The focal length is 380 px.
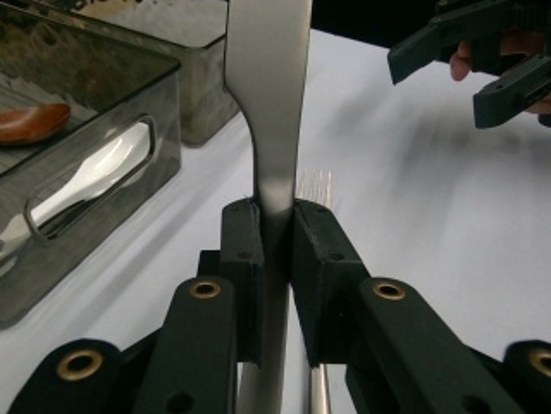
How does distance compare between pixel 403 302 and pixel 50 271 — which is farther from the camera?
pixel 50 271

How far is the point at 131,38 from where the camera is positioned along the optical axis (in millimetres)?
233

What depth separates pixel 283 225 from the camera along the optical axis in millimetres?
96

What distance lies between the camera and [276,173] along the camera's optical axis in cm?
9.7

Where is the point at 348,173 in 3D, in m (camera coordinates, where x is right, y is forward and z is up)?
(0.053, 0.285, 0.025)

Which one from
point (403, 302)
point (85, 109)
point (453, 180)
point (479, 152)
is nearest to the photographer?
point (403, 302)

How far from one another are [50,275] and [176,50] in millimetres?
149

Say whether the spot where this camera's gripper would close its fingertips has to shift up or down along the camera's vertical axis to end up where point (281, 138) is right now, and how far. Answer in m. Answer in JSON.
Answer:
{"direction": "up", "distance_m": 0.024}

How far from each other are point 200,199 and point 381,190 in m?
0.129

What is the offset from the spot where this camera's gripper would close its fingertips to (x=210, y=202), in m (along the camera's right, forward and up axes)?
(-0.042, 0.129, 0.010)

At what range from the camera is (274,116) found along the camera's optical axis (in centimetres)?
9.2

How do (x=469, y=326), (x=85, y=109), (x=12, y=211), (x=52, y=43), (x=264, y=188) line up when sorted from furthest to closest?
(x=85, y=109), (x=52, y=43), (x=469, y=326), (x=12, y=211), (x=264, y=188)

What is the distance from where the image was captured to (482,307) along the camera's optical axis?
218 millimetres

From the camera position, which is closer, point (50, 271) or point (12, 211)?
point (12, 211)

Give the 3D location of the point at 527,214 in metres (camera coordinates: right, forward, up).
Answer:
(0.177, 0.280, -0.005)

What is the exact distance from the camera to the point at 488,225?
0.877 feet

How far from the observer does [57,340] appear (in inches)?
6.51

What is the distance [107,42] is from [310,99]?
7.41 inches

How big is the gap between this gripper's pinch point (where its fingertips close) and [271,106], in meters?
0.039

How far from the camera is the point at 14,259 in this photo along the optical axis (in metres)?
0.150

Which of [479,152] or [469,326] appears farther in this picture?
[479,152]

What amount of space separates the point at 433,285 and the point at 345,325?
0.168 metres

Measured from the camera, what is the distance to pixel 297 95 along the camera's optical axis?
0.091m

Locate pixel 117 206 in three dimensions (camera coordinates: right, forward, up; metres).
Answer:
(-0.090, 0.206, 0.001)

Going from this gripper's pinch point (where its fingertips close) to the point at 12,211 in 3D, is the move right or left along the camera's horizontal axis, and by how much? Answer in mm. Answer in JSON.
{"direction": "left", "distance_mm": 104}

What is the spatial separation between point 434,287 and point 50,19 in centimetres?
29.2

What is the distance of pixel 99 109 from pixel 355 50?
11.92 inches
